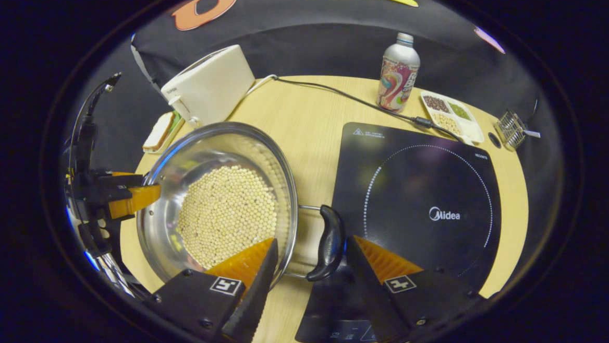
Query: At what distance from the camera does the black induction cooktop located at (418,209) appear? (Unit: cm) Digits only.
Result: 15.2
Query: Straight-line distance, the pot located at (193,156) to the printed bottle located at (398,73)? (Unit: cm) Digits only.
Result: 36.6
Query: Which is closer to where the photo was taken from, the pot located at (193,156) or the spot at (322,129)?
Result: pot located at (193,156)
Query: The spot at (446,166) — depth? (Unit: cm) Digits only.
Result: 16.8
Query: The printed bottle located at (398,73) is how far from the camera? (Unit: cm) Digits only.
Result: 20.4
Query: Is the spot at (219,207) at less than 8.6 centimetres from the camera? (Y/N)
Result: N
